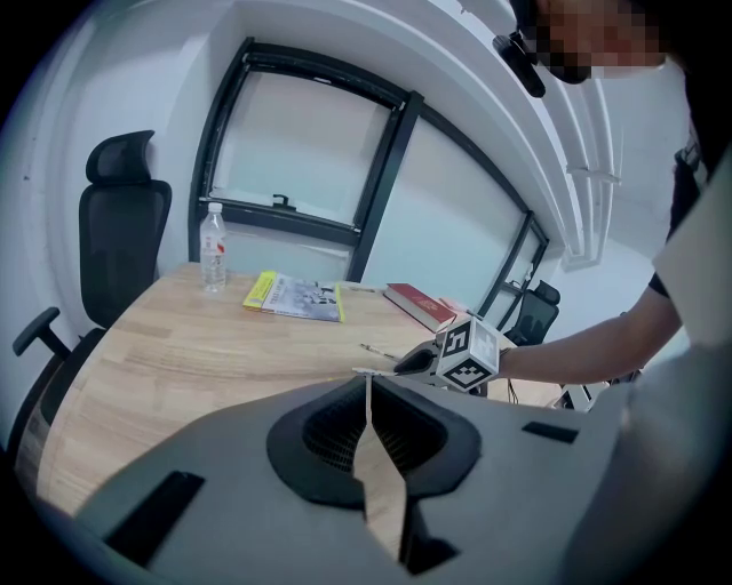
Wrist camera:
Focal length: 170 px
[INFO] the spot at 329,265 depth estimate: 104.6 cm
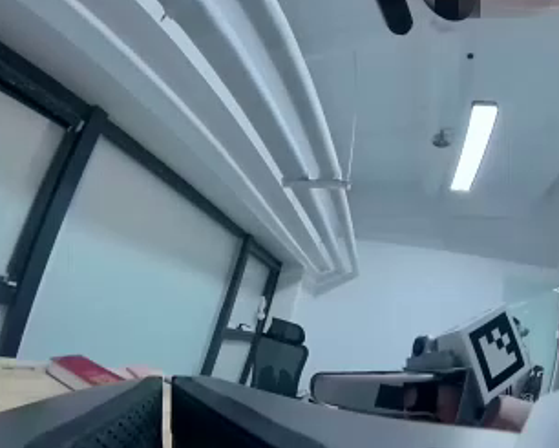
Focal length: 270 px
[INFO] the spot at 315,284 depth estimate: 407.3 cm
